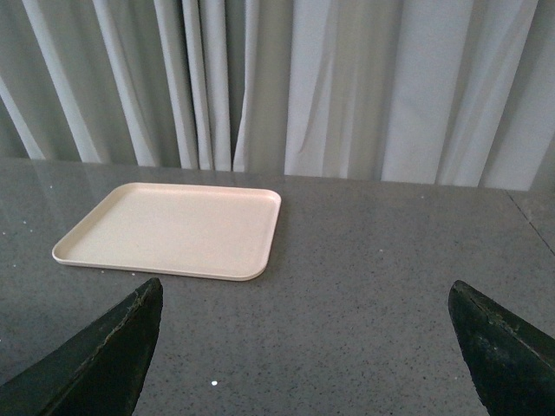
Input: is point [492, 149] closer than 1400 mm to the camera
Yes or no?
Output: yes
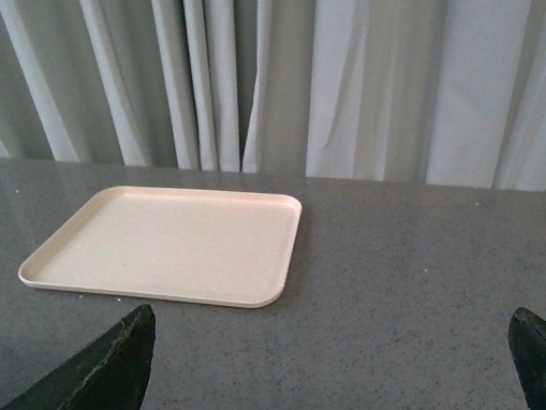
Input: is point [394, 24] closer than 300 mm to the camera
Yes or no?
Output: no
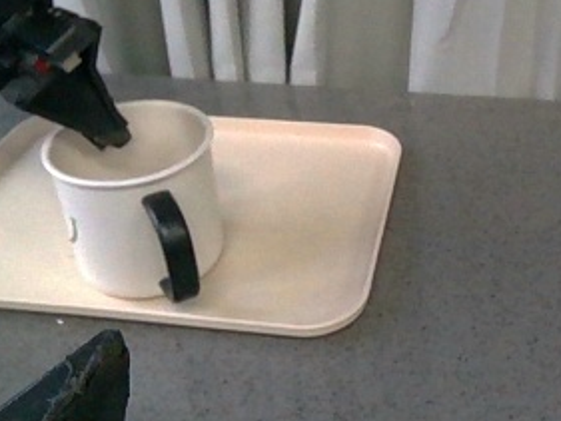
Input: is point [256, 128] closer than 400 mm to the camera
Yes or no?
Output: no
